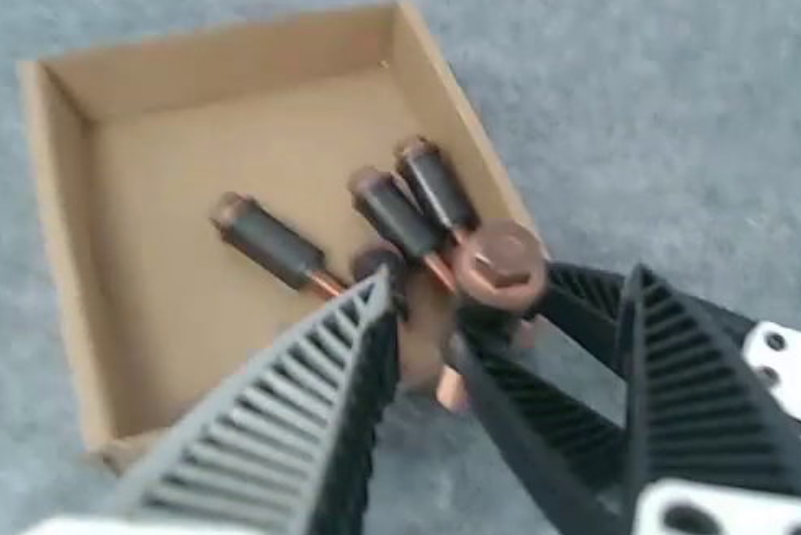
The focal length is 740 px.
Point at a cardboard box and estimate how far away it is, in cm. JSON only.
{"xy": [265, 110], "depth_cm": 31.4}
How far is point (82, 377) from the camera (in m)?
0.21
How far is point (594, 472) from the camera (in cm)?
14.4
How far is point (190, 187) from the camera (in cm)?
28.9
